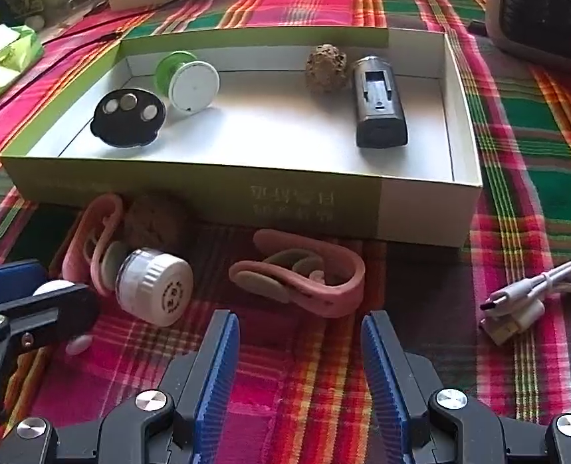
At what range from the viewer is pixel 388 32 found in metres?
0.23

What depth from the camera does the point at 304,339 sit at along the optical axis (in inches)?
5.71

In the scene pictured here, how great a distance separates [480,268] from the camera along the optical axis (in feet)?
0.51

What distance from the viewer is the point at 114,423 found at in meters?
0.07

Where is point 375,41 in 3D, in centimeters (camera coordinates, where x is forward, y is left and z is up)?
(23.7, -5.7, 12.2)

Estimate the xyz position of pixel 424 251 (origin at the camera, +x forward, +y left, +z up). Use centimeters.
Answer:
(16.3, -5.7, -0.8)

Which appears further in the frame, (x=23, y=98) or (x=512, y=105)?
(x=23, y=98)

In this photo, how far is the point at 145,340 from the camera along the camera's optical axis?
0.15m

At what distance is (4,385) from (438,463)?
107mm

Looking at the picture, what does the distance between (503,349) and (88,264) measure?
0.18 meters

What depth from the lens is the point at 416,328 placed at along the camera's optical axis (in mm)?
142

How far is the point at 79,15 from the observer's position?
502mm

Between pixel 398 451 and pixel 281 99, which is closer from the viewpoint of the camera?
pixel 398 451

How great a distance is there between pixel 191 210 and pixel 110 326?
0.06 m

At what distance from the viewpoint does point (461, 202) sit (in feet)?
0.46

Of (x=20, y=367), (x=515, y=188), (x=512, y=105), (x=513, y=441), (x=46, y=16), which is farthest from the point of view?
(x=46, y=16)

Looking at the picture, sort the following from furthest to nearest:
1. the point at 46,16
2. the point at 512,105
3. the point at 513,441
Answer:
1. the point at 46,16
2. the point at 512,105
3. the point at 513,441

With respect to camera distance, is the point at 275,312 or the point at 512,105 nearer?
the point at 275,312

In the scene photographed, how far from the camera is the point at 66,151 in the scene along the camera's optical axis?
0.24 m

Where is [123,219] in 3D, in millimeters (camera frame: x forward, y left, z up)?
(178, 74, 5)

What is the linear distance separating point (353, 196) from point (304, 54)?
0.15 m

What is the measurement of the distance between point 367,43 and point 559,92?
5.71 inches

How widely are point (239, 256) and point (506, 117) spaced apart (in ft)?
0.59
